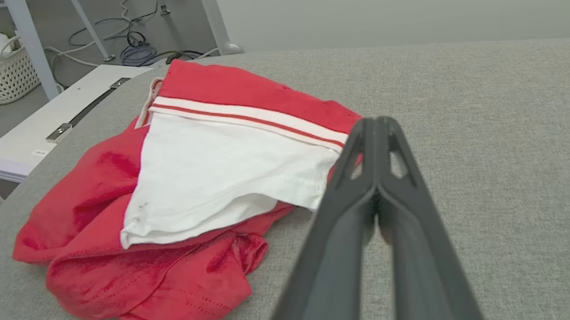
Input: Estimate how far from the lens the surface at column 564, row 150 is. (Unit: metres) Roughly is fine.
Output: Close to 0.26m.
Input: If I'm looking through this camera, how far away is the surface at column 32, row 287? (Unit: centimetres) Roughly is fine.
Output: Looks like 30cm.
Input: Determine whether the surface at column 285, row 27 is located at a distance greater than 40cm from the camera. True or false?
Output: true
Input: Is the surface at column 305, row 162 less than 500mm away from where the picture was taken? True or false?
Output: true
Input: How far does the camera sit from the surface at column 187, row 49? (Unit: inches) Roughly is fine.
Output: About 54in from the camera.
